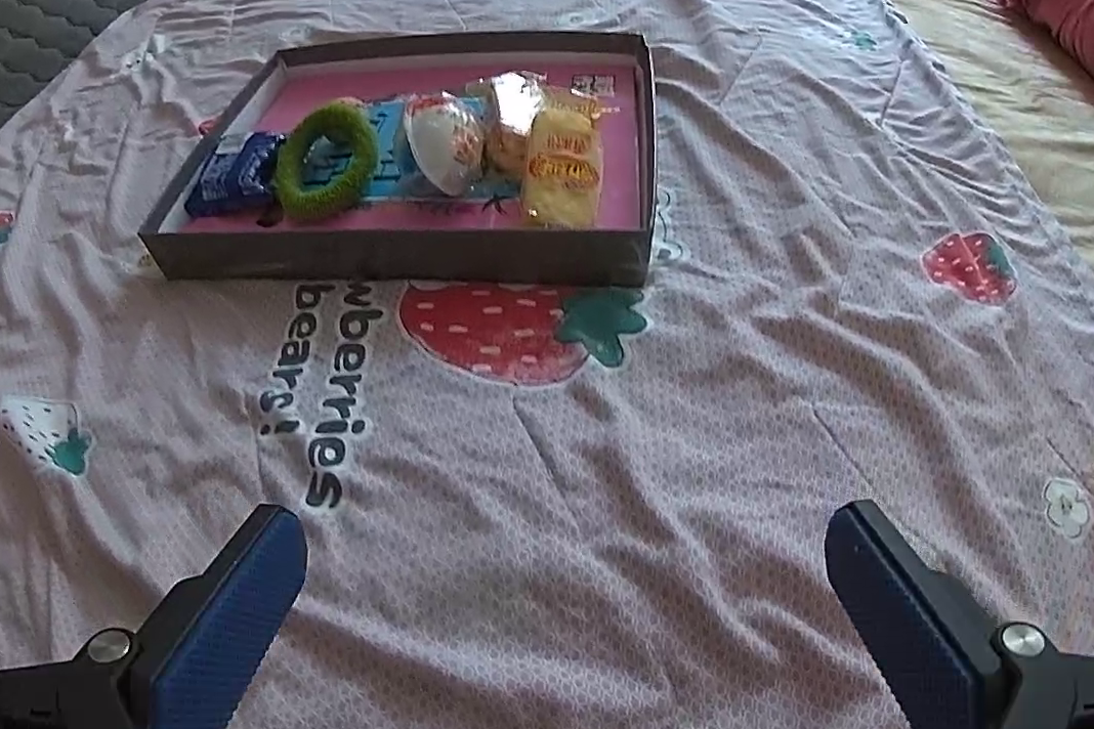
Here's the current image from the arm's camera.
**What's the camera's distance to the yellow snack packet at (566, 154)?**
29.8 centimetres

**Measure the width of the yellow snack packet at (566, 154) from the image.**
3.7 centimetres

